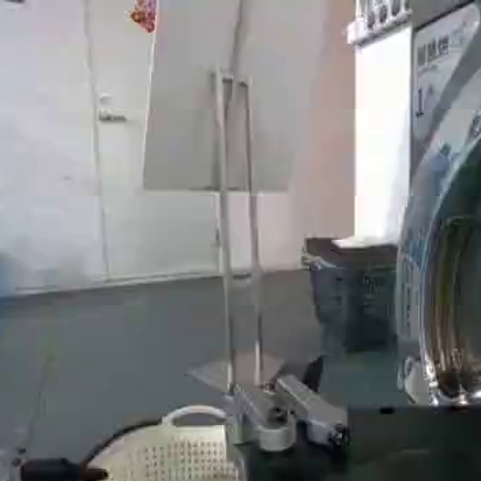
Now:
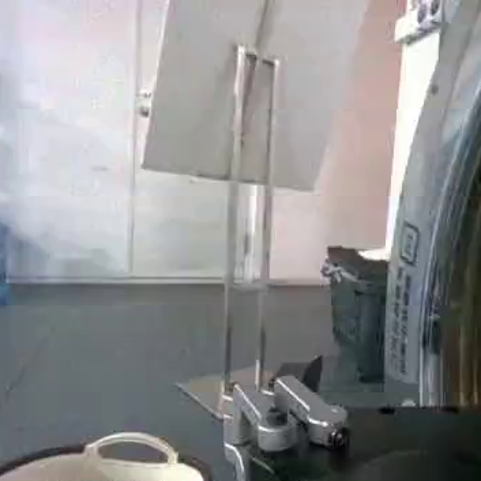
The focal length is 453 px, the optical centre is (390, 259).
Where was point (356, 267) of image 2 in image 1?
[333, 256]
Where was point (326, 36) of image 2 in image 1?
[290, 54]
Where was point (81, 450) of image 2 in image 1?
[157, 422]
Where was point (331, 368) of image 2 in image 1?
[318, 345]
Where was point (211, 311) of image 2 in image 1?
[202, 304]
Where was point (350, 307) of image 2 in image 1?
[331, 291]
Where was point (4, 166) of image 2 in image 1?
out of view
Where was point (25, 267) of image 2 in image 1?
[4, 281]
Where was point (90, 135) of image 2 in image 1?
[52, 145]
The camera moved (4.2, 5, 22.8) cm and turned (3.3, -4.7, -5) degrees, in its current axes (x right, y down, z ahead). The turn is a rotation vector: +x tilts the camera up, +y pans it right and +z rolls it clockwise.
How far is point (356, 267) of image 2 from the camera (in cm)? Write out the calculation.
Same point in image 1: (333, 256)
Lens distortion: small
With the camera's turn undone = (333, 256) rotated by (-3.3, 4.7, 5) degrees = (370, 279)
Disparity in x = 370 − 356 = 14 px
Pixels from centre = 370 − 390 = -20 px
Depth = (focal length × move right − pixels from centre × move ahead) ÷ disparity = (453 × 4.2 − (-20) × 22.8) ÷ 14 = (1902.6 − (-456)) ÷ 14 = 2358.6 ÷ 14 = 168.5 cm
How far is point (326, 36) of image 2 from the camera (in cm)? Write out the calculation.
Same point in image 1: (290, 54)
Lens distortion: small
With the camera's turn undone = (290, 54) rotated by (-3.3, 4.7, 5) degrees = (347, 81)
Disparity in y = 81 − 36 = 45 px
Pixels from centre = 81 − 259 = -178 px
Depth = (focal length × move down − pixels from centre × move ahead) ÷ disparity = (453 × 5 − (-178) × 22.8) ÷ 45 = (2265 − (-4058.4)) ÷ 45 = 6323.4 ÷ 45 = 140.5 cm
